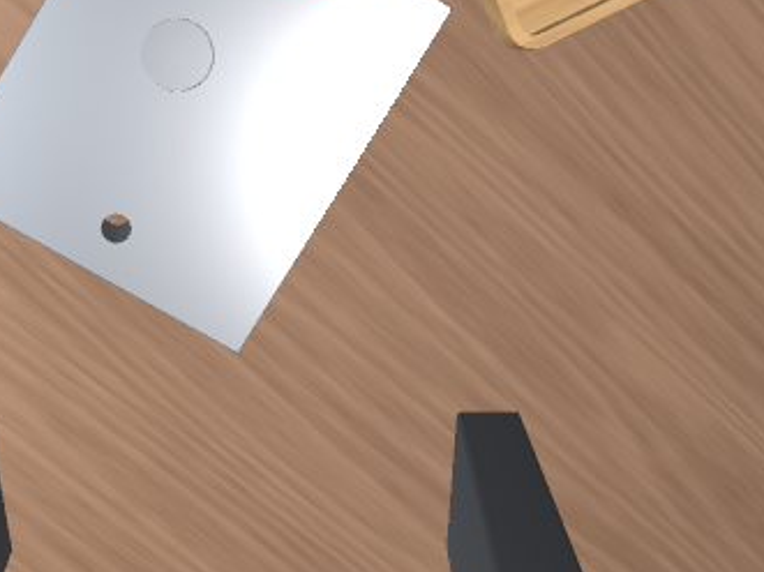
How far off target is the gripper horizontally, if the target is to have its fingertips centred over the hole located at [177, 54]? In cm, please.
5.4 cm.

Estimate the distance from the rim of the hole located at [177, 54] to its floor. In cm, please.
0.5 cm.

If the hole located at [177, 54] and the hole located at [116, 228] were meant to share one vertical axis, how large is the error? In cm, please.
5.2 cm.

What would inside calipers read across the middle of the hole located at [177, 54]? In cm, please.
2.0 cm.

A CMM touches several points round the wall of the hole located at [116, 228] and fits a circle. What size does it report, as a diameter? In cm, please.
0.9 cm.

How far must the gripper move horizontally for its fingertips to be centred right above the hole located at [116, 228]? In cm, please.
1.7 cm.

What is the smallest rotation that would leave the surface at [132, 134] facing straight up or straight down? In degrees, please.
0 deg.

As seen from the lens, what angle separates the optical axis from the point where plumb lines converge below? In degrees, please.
19 deg.

